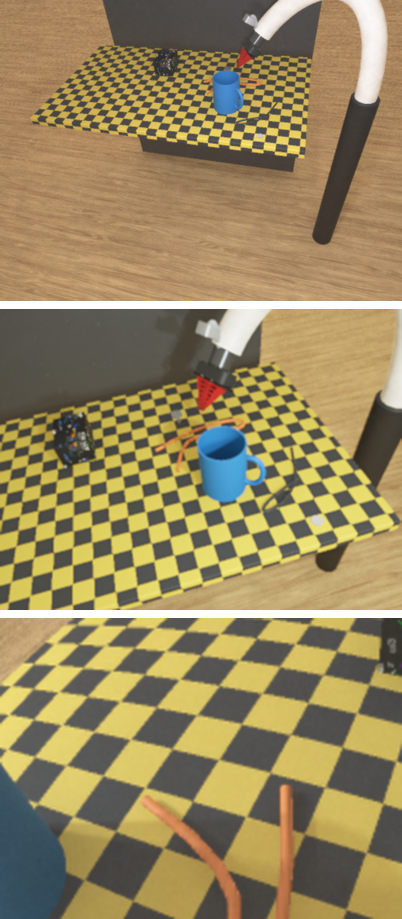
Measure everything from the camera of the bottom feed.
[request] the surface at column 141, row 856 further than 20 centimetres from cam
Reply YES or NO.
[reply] YES
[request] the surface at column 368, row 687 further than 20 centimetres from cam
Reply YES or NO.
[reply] YES
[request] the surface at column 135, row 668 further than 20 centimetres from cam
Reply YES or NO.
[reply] YES
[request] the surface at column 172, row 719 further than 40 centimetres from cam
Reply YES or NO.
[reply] NO
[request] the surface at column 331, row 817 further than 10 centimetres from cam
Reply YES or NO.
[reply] YES
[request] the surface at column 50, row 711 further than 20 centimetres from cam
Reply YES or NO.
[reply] YES
